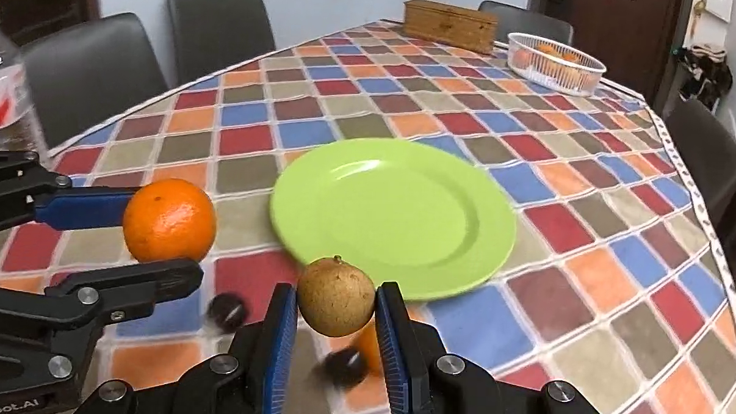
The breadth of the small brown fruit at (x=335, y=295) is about 25 millimetres.
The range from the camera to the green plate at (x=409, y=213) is 340 millimetres.
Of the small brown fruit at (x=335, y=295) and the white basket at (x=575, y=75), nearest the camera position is the small brown fruit.
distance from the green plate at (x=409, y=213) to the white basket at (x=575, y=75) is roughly 629 millimetres
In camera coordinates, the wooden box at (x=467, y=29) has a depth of 868 millimetres.
